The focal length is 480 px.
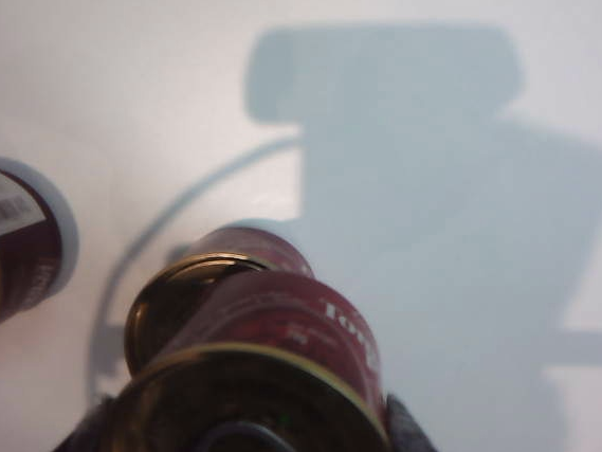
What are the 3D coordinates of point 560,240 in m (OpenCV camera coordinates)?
(0.087, 0.005, 0.163)

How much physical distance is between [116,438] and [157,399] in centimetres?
1.1

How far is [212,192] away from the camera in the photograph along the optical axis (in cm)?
16.3

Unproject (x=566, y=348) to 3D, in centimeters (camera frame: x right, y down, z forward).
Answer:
(9.3, 4.3, 17.1)

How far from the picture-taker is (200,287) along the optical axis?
5.05 inches

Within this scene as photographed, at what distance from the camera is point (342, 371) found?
0.284 ft

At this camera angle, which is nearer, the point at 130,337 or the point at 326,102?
the point at 130,337

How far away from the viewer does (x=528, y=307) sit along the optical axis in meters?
0.168

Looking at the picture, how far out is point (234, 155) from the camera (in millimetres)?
160

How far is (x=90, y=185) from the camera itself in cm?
16.3

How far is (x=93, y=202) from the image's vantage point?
0.165m

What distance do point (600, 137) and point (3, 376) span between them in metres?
0.225

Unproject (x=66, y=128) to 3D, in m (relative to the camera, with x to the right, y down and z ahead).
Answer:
(-0.078, -0.032, 0.159)

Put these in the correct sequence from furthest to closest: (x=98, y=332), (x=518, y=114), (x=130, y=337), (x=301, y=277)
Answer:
(x=98, y=332), (x=518, y=114), (x=130, y=337), (x=301, y=277)

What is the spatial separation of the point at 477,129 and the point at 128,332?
12.3 centimetres

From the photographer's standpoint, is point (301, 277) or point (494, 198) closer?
point (301, 277)

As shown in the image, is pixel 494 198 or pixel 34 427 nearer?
pixel 494 198

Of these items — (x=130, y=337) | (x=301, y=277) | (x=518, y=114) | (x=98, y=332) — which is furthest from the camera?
(x=98, y=332)

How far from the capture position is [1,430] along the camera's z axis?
0.185 metres

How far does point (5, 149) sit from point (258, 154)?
8.5 centimetres

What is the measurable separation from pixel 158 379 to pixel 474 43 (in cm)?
13.2

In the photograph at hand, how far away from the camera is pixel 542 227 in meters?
0.162

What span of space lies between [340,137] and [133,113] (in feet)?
0.224
